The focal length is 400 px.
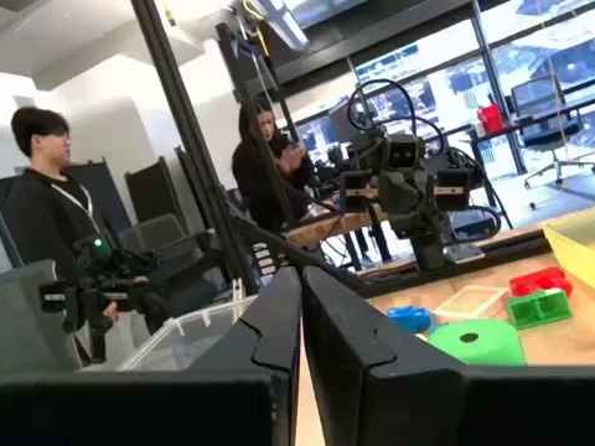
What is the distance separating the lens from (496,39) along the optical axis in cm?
394.0

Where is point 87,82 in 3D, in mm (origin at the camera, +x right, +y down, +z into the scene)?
(-1998, -1338, 3699)

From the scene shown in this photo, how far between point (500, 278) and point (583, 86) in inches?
164.70

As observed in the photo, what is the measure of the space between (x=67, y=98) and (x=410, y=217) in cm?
399.7

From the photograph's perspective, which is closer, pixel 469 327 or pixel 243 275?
pixel 469 327

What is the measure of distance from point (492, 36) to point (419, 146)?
13.304ft

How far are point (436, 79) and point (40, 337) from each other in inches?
160.68

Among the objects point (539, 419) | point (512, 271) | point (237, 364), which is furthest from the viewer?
point (512, 271)

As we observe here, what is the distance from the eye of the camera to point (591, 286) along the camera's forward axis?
546 millimetres

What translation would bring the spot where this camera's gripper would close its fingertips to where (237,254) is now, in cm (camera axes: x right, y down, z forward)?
(-12.5, 4.5, 70.5)

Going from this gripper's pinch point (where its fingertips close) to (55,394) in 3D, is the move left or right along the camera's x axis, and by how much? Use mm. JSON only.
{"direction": "left", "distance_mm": 23}

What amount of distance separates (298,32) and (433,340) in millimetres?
4009

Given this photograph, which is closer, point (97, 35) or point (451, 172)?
point (451, 172)

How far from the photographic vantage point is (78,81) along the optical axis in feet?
12.141

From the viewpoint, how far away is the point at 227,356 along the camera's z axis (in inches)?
2.44

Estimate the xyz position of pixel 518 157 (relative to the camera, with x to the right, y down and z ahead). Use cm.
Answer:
(214.4, -63.3, 407.3)

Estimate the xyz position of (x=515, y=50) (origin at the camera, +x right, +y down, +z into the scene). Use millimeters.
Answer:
(2043, -1629, 3933)

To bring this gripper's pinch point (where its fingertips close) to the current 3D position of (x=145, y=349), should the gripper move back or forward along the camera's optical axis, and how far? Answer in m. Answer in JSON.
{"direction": "forward", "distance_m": 0.330}

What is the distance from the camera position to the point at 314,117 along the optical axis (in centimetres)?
418.9

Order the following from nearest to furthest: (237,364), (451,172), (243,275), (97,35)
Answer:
(237,364), (451,172), (243,275), (97,35)

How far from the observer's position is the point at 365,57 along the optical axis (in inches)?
163.14

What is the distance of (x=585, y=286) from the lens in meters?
0.558

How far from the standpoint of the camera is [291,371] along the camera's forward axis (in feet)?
0.202

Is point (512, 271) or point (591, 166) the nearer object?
point (512, 271)

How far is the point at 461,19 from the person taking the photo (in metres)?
3.974

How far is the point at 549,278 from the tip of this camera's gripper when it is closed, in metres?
0.550

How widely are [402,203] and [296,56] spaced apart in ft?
13.113
